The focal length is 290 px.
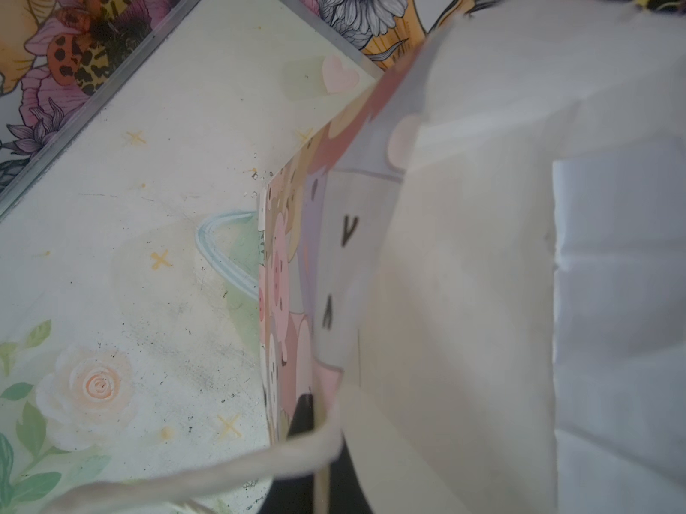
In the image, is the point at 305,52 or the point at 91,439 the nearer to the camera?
the point at 91,439

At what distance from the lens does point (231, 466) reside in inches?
3.49

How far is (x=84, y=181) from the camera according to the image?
29.1 centimetres

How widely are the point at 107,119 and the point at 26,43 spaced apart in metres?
0.082

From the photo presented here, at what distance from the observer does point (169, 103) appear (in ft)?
1.047

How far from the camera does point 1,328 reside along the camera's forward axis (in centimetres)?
26.3

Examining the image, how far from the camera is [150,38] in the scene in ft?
1.142

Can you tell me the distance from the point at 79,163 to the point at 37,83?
0.086 metres

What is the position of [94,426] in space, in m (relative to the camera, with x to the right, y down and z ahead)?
(-0.255, 0.163, 0.278)

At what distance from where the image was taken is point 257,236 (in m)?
0.332

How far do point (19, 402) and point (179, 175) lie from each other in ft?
0.877

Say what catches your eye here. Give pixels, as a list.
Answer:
- white paper bag (494, 223)

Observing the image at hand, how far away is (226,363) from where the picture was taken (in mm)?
313

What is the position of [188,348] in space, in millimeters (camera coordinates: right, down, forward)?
(-171, 93, 305)

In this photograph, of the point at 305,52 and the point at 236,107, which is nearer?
the point at 236,107

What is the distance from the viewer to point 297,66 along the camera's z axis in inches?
14.23

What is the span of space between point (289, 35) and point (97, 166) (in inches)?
10.94
